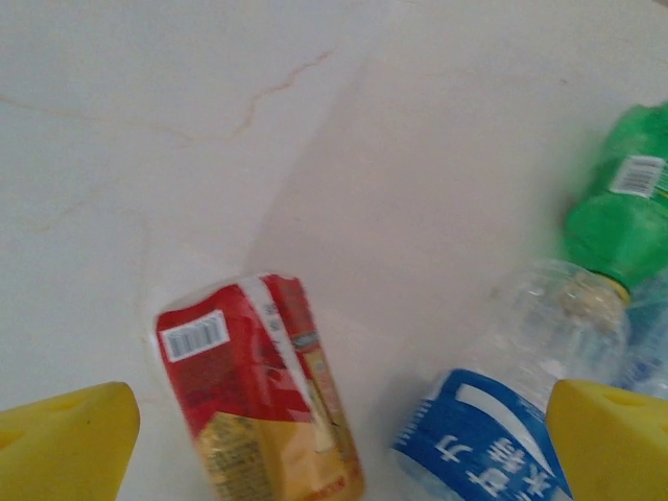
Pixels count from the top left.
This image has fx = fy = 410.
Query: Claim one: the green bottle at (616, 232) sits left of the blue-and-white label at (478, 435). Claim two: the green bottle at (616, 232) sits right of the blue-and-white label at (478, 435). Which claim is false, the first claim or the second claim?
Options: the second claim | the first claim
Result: the first claim
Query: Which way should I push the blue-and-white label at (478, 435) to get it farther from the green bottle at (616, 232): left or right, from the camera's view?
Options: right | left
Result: left
